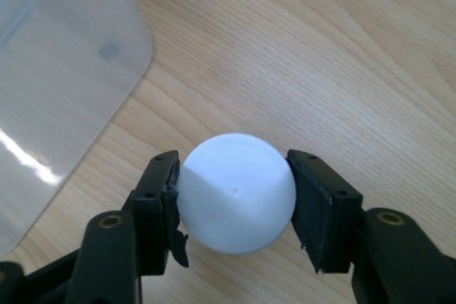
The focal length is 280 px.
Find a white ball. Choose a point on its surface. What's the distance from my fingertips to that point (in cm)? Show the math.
Where the fingertips would meet: pixel (231, 168), depth ≈ 11.2 cm
White ball: pixel (234, 186), depth ≈ 8.6 cm
Forward = object depth - fingertip depth = 8.6 - 11.2 = -2.6 cm
Right of the fingertips ≈ -0.1 cm
Down from the fingertips ≈ 0.4 cm
Total distance = √(forward² + right² + down²) = √((-2.6)² + (-0.1)² + 0.4²) = 2.6 cm
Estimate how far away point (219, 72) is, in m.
0.166
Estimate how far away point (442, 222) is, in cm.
15.0
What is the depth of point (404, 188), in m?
0.153
